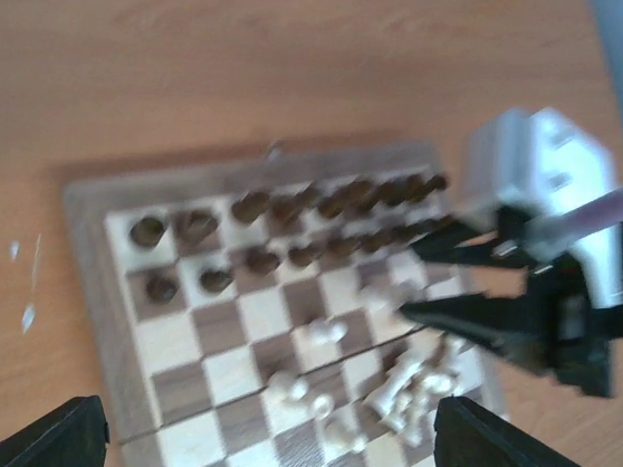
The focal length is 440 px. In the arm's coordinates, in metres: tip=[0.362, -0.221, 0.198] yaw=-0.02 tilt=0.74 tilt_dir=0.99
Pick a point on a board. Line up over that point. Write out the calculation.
Board: pixel (218, 454)
Where the gripper would land: (140, 375)
Error right in the picture: about 0.046 m
Error up in the picture: about -0.046 m
Picture right, in the arm's axes = (cos(yaw), sin(yaw)) = (cos(-0.02), sin(-0.02)) = (1.000, -0.020)
Picture up, in the arm's axes = (-sin(yaw), cos(yaw)) = (0.020, 1.000)
Move = error right * picture right + error up * picture up = 0.046 * (1.000, -0.020) + (-0.046) * (0.020, 1.000) = (0.045, -0.047) m
Target = tip + move = (0.362, -0.221) + (0.045, -0.047) = (0.407, -0.268) m
Distance to move = sqrt(0.045^2 + (-0.047)^2) = 0.065 m
Lined up already (within 0.02 m)? 0.065 >= 0.02, so no
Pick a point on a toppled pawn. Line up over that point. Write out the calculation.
Toppled pawn: pixel (216, 280)
Where the gripper would land: (140, 375)
Error right in the picture: about 0.036 m
Error up in the picture: about 0.052 m
Picture right, in the arm's axes = (cos(yaw), sin(yaw)) = (cos(-0.02), sin(-0.02)) = (1.000, -0.020)
Picture up, in the arm's axes = (-sin(yaw), cos(yaw)) = (0.020, 1.000)
Move = error right * picture right + error up * picture up = 0.036 * (1.000, -0.020) + 0.052 * (0.020, 1.000) = (0.037, 0.051) m
Target = tip + move = (0.362, -0.221) + (0.037, 0.051) = (0.399, -0.170) m
Distance to move = sqrt(0.037^2 + 0.051^2) = 0.063 m
Lined up already (within 0.02 m)? 0.063 >= 0.02, so no
